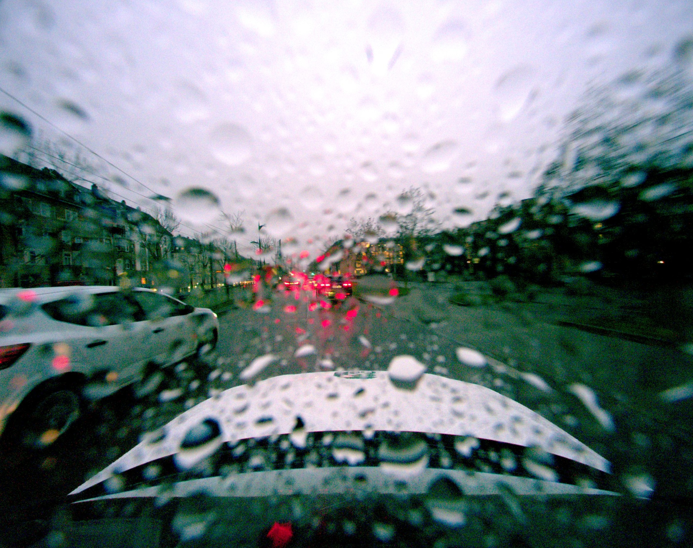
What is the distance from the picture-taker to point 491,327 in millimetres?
6779

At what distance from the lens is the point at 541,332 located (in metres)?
5.94

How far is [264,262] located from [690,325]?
29555mm

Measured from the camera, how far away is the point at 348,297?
44.6 feet

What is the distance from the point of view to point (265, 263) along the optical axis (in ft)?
96.9

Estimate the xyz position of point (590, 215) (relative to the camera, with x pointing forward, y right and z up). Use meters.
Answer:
(16.17, 14.93, 3.49)

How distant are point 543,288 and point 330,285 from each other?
40.4 ft

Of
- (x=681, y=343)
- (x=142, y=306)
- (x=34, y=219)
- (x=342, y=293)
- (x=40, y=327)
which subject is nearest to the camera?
(x=40, y=327)

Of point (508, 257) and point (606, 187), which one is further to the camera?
point (508, 257)

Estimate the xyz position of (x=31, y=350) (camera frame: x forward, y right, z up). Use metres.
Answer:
(2.32, -2.86, -0.68)

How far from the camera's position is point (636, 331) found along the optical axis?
529cm

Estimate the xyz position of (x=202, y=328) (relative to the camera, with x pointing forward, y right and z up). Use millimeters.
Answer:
(4516, -2590, -957)

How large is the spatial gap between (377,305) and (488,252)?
582 inches

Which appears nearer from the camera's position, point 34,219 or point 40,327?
point 40,327

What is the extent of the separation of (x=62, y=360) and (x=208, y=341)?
209cm

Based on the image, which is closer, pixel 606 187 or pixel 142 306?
pixel 142 306

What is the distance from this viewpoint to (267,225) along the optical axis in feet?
78.2

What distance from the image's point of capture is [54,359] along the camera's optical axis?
2454 millimetres

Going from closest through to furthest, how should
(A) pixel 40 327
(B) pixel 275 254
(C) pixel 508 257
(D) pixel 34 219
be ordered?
1. (A) pixel 40 327
2. (D) pixel 34 219
3. (C) pixel 508 257
4. (B) pixel 275 254

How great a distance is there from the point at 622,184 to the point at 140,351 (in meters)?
11.5

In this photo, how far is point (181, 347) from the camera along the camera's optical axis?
4.16m

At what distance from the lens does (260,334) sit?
7027mm

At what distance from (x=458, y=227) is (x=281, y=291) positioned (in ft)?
70.5
